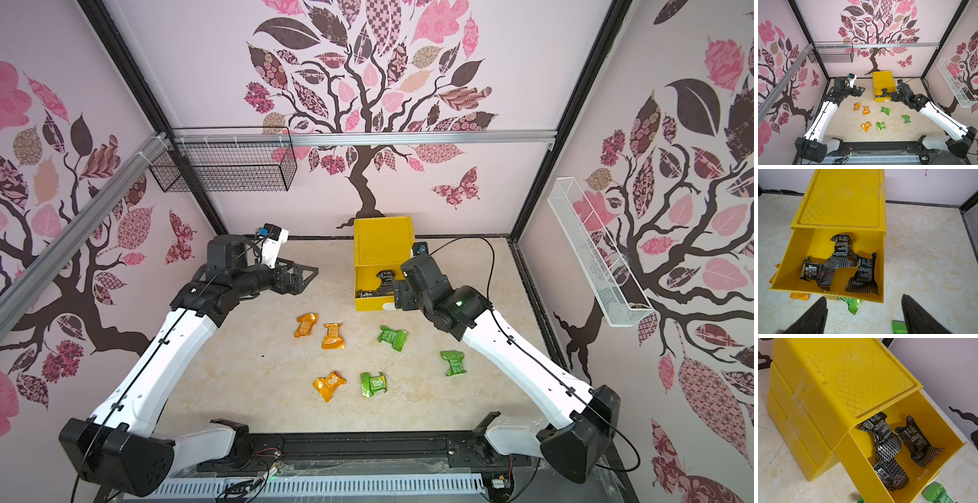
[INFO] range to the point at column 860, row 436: 322 mm
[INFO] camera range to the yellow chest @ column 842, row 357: 306 mm
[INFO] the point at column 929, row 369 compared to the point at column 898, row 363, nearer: The point at column 898, row 363
